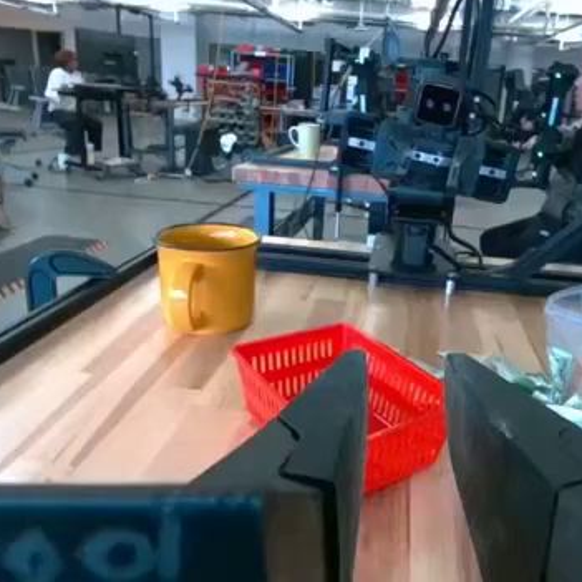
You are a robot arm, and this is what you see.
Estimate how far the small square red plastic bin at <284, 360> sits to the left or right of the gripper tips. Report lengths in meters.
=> The off-center distance of the small square red plastic bin at <284, 360> from the gripper centerline is 0.077 meters left.
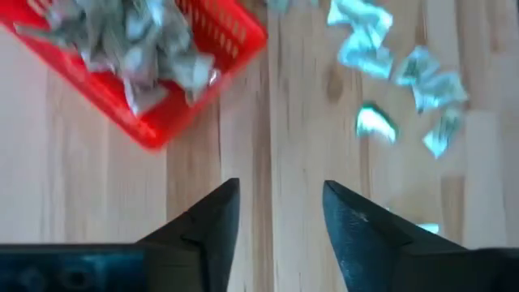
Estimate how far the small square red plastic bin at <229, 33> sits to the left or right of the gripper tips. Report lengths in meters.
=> The off-center distance of the small square red plastic bin at <229, 33> from the gripper centerline is 0.035 meters left.
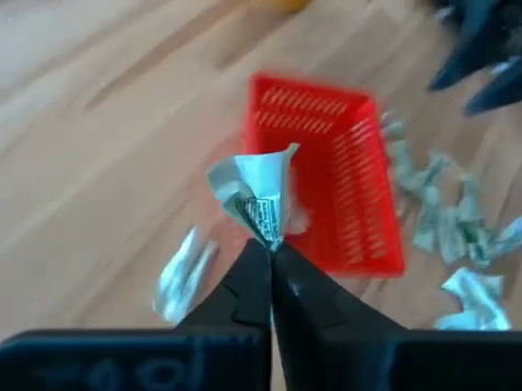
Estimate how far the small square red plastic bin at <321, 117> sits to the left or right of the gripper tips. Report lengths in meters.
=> The off-center distance of the small square red plastic bin at <321, 117> from the gripper centerline is 0.060 meters right.
